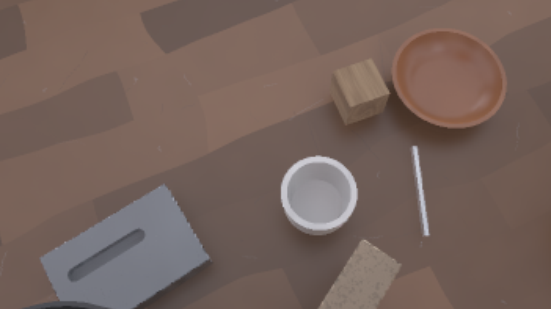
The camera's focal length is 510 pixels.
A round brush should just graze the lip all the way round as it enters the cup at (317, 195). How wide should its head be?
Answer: 3.8 cm
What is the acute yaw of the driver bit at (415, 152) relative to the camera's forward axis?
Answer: 3 deg
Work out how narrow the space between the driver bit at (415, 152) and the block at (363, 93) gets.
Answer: 3.2 cm
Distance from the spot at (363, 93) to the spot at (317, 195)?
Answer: 7.3 cm
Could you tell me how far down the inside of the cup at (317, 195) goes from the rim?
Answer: 2.6 cm
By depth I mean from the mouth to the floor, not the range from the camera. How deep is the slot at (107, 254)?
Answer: 0.6 cm
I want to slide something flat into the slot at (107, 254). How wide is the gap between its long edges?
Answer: 0.9 cm
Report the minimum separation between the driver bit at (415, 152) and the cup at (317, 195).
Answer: 4.6 cm
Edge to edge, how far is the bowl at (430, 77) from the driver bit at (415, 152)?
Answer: 1.8 cm
